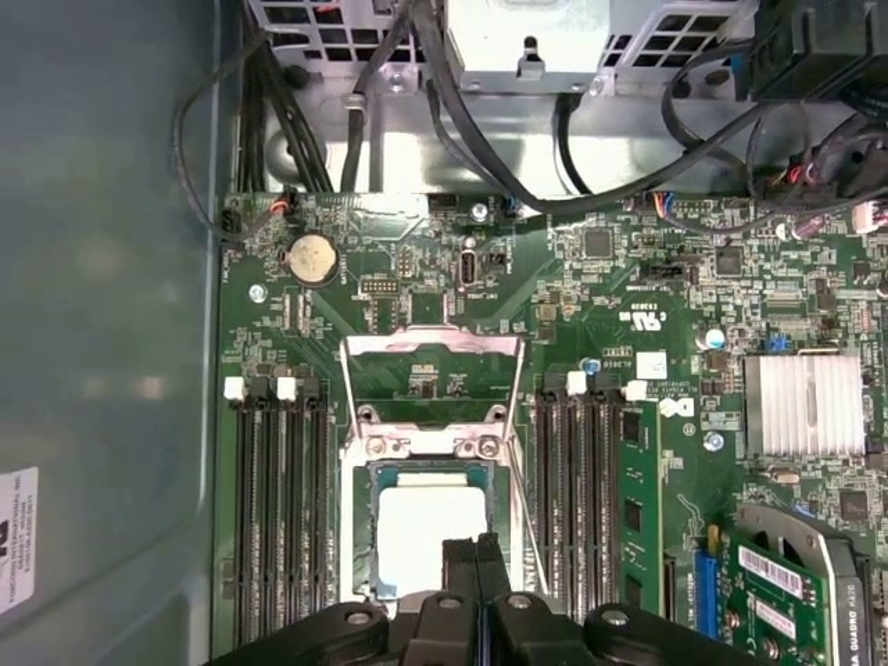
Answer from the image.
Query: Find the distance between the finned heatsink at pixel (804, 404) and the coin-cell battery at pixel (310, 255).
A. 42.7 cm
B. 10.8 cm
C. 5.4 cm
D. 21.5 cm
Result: D
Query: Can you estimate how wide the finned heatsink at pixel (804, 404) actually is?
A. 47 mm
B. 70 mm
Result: A
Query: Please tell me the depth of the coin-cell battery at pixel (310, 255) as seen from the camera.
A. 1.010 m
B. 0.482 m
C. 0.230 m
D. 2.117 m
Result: C
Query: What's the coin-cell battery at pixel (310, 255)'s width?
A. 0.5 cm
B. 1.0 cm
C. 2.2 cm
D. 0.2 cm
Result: C
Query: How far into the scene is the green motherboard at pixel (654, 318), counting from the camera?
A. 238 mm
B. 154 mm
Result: A
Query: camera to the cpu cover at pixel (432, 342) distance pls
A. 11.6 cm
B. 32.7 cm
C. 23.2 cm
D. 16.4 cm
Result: C
